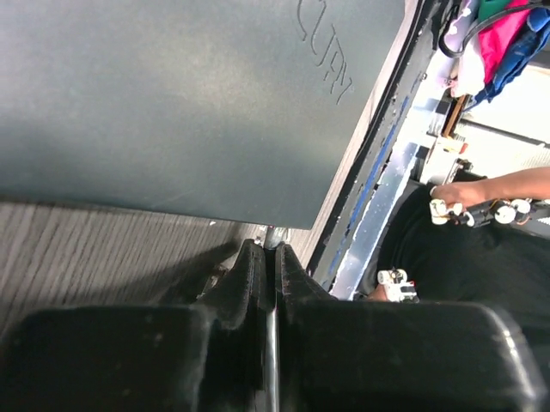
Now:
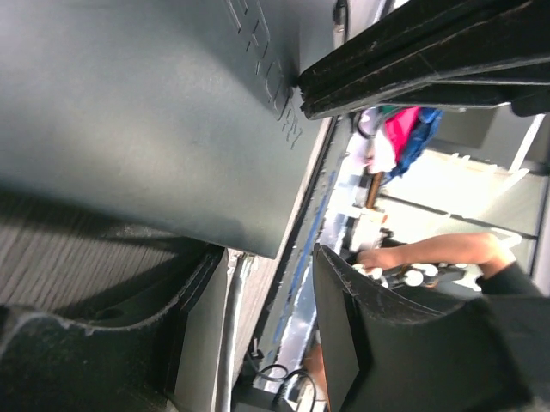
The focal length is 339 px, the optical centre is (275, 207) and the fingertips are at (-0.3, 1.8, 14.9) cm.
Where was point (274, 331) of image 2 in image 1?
[330, 263]
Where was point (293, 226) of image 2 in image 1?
[354, 160]
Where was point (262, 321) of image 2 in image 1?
[317, 254]
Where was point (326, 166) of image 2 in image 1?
[398, 92]
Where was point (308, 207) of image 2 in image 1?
[374, 138]
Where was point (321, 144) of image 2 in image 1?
[394, 66]
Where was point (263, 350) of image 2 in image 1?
[318, 280]
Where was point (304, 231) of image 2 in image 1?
[367, 165]
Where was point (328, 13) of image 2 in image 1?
out of view
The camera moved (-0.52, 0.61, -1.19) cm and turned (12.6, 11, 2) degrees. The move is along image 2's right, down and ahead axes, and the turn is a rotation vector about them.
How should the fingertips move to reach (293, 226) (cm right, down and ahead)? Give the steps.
Same point in image 1: (354, 160)
Lens distortion: small
With the camera's turn undone = (354, 160) rotated by (-12.6, -11, -2) degrees = (287, 234)
Parallax in y = 234 − 226 = 8 px, too small to triangulate
Depth ≈ 30.5 cm
Right of the camera = (x − centre x) × depth ÷ focal length = (293 − 275) × 30.5 ÷ 339 = 1.6 cm
Down from the camera = (y − centre y) × depth ÷ focal length = (226 − 207) × 30.5 ÷ 339 = 1.7 cm
Offset = (right, down, depth) − fingertips = (1.6, 1.7, 30.5) − (-0.3, 1.8, 14.9) = (1.9, -0.1, 15.6) cm
Between the fingers? no
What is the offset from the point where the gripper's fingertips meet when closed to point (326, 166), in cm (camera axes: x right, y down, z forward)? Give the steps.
Same point in image 1: (398, 92)
Lens distortion: small
With the camera's turn undone = (398, 92) rotated by (-12.6, -11, -2) degrees = (322, 171)
Parallax in y = 171 − 166 = 5 px, too small to triangulate
Depth ≈ 36.3 cm
Right of the camera = (x − centre x) × depth ÷ focal length = (326 − 275) × 36.3 ÷ 339 = 5.5 cm
Down from the camera = (y − centre y) × depth ÷ focal length = (166 − 207) × 36.3 ÷ 339 = -4.4 cm
Offset = (right, down, depth) − fingertips = (5.5, -4.4, 36.3) − (-0.3, 1.8, 14.9) = (5.8, -6.2, 21.4) cm
Between the fingers? no
